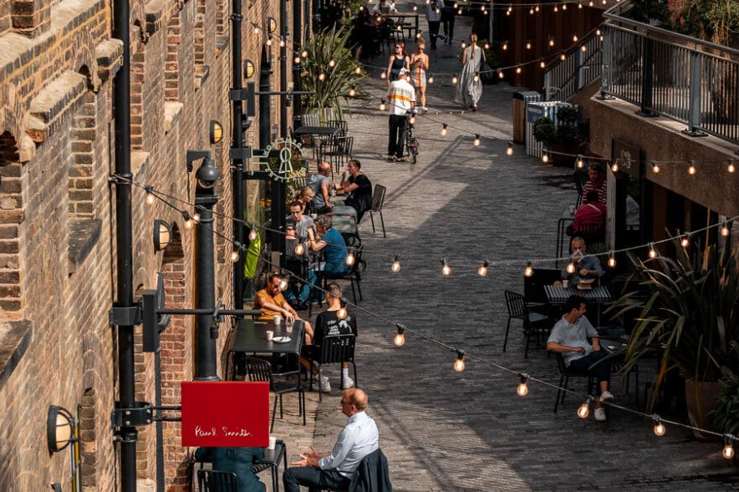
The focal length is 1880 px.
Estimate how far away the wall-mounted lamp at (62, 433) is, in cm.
860.2
